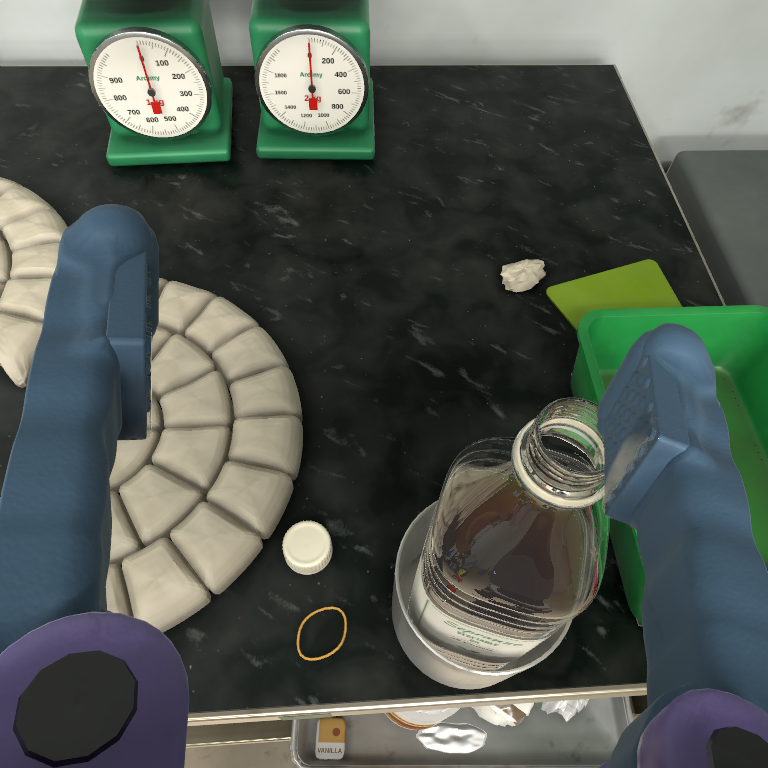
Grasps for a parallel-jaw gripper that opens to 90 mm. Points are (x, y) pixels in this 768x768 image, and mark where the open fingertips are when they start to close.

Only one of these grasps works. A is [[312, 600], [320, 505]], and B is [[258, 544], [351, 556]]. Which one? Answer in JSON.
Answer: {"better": "A", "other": "blocked"}

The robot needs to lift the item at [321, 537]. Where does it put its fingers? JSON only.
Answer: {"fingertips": [[270, 561], [345, 540]]}

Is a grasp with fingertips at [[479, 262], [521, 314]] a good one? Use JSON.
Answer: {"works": false, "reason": "slips"}

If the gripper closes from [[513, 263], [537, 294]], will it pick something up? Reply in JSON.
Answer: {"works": true}

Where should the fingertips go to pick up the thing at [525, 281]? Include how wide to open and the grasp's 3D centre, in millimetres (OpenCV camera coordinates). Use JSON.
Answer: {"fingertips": [[500, 254], [542, 305]], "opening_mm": 75, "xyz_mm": [137, -105, 612]}

